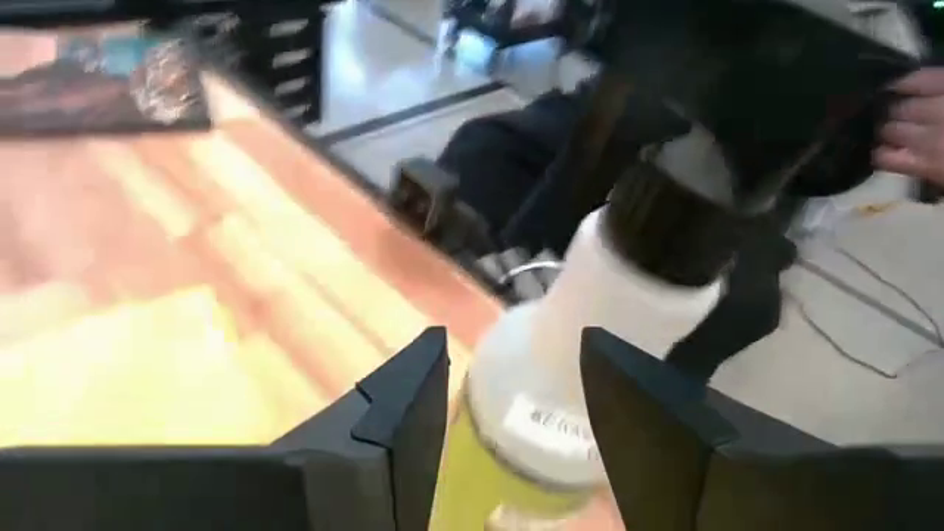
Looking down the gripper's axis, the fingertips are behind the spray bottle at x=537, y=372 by 26 millimetres.
